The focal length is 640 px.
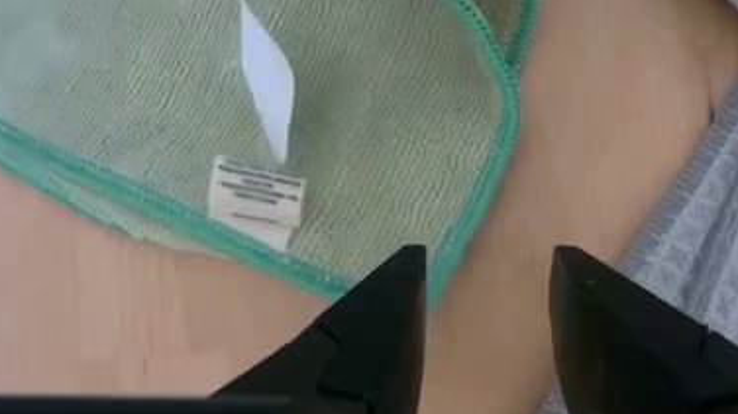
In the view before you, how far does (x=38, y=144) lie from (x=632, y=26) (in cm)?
18.4

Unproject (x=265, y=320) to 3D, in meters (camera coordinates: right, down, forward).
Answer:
(-0.029, 0.032, 0.186)

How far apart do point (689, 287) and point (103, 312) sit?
6.52 inches

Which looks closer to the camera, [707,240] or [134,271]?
[707,240]

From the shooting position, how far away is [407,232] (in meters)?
0.180

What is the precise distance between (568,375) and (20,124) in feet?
0.619

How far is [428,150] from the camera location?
0.597ft

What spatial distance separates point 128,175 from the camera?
20.0 centimetres

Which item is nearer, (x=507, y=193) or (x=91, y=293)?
(x=507, y=193)

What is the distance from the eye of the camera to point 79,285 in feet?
0.654

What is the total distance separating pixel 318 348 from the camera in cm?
7.1

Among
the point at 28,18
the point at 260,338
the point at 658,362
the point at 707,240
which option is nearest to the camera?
the point at 658,362

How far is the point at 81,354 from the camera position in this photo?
0.645 ft

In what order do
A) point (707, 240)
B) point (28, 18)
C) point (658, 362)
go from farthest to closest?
1. point (28, 18)
2. point (707, 240)
3. point (658, 362)

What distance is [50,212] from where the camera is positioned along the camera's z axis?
20.4 centimetres

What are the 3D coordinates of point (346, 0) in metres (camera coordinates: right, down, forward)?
(-0.007, -0.063, 0.192)

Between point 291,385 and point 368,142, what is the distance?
12.8 cm

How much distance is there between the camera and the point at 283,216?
0.189 meters

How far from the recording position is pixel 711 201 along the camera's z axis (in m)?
0.161

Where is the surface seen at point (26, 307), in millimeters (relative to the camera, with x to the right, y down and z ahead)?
(-102, 30, 202)

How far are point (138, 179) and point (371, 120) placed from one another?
2.89 inches

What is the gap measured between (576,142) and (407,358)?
0.369ft
